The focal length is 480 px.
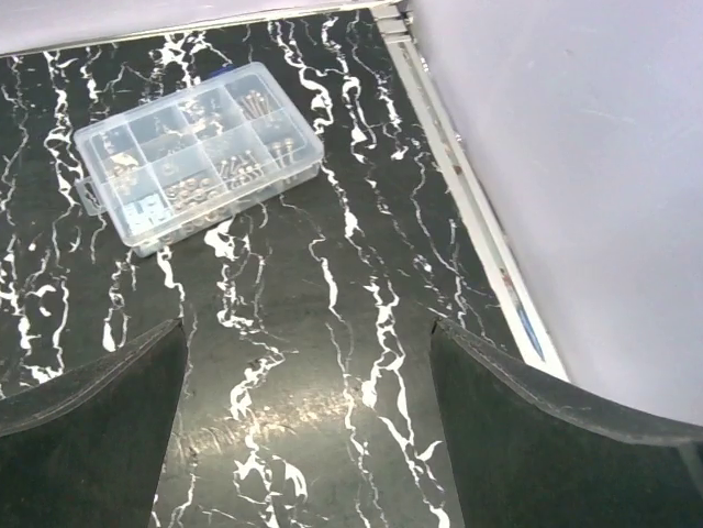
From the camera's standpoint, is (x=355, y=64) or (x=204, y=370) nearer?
(x=204, y=370)

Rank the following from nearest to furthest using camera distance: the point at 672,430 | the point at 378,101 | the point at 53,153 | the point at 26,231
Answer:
1. the point at 672,430
2. the point at 26,231
3. the point at 53,153
4. the point at 378,101

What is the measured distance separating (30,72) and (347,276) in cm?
42.6

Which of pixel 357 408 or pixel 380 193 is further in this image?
pixel 380 193

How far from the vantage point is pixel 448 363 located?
0.132 meters

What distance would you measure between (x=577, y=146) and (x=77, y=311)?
44.0 centimetres

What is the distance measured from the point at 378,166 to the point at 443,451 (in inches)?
10.98

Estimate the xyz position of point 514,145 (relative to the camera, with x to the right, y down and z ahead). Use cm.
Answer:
(15.6, -11.4, 47.3)

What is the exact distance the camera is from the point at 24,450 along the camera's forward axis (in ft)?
0.204

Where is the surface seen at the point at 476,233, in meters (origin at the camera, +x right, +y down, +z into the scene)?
(0.121, -0.029, 0.478)

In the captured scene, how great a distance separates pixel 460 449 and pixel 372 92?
0.485m

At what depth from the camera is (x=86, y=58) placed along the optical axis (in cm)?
52.0

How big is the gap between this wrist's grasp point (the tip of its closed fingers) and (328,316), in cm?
27.6

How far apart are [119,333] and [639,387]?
0.423 m

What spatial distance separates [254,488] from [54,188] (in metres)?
0.340

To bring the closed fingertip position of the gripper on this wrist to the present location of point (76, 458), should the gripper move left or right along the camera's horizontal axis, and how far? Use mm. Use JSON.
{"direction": "left", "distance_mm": 27}

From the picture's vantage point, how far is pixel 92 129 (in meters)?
0.427

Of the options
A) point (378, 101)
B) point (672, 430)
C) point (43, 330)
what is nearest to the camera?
point (672, 430)

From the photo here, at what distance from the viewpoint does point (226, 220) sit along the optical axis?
0.452 meters

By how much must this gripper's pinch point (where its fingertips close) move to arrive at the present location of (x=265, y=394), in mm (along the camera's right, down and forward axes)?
(-51, 88, 239)

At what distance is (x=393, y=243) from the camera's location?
46.2 cm

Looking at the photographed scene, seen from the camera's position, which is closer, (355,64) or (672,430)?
(672,430)

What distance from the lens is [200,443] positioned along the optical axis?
0.364 metres

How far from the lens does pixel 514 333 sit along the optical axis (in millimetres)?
438

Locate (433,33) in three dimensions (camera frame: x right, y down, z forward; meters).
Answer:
(0.097, -0.276, 0.581)

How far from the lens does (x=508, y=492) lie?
0.092m

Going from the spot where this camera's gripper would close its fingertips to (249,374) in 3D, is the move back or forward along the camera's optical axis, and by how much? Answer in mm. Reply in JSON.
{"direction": "forward", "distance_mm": 244}
